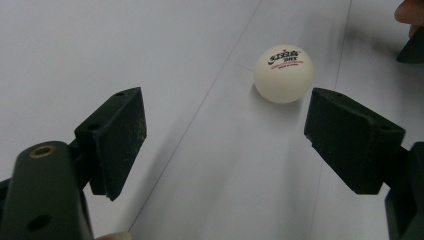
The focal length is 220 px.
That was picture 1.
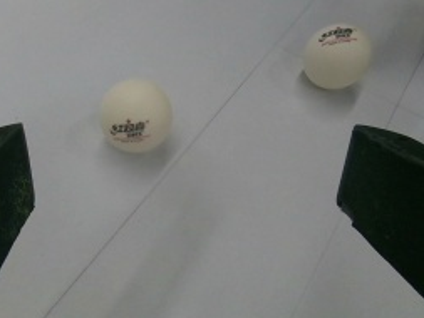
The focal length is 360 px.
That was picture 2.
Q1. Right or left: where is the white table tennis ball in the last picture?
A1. Left

